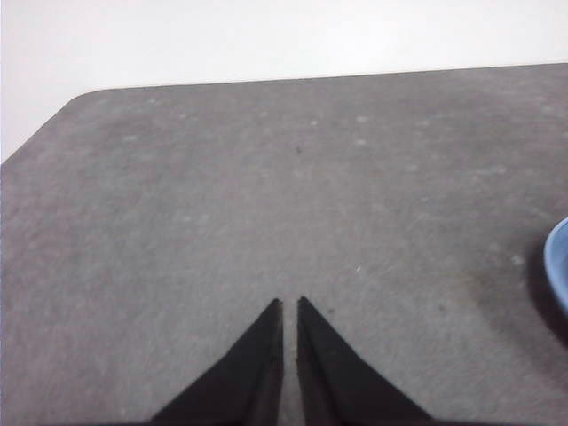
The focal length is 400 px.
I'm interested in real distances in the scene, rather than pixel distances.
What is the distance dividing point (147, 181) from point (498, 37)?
63.5cm

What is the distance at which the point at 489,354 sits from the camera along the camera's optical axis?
0.241 meters

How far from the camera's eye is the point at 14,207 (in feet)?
1.304

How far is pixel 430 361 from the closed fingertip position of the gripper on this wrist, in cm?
15.3

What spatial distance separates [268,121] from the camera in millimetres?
555

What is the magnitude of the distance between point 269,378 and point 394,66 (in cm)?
71.1

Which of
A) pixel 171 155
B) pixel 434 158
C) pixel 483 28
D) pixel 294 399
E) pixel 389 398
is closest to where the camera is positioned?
pixel 389 398

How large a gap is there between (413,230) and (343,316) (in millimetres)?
114

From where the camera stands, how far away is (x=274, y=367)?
3.88 inches

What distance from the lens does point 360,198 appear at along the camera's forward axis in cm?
38.7

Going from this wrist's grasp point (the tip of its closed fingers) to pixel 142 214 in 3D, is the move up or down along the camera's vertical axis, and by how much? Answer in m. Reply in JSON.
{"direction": "up", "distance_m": 0.029}

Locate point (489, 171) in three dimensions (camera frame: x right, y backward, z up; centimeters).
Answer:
(20.5, -41.9, 4.3)

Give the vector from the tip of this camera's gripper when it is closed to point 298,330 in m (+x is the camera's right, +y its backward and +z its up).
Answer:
(0.001, 0.011, -0.003)

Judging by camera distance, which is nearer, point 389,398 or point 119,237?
point 389,398

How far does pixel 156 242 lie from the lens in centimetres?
34.1

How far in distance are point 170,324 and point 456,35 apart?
0.670 metres

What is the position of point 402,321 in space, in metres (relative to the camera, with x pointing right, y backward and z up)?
(0.073, -0.263, -0.071)

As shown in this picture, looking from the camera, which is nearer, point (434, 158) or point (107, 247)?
point (107, 247)

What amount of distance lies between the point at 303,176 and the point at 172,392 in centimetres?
25.6

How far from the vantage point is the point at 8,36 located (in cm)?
63.0

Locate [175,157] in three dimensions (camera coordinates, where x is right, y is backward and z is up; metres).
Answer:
(-0.136, -0.474, 0.066)

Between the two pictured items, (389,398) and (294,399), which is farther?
(294,399)

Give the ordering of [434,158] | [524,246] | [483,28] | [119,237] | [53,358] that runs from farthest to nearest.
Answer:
[483,28]
[434,158]
[119,237]
[524,246]
[53,358]

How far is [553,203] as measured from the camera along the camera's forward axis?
0.367 m

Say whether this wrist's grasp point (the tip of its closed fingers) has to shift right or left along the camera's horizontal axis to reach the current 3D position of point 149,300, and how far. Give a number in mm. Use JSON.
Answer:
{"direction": "left", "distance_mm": 102}

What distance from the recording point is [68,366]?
0.804 ft

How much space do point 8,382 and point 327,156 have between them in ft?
1.145
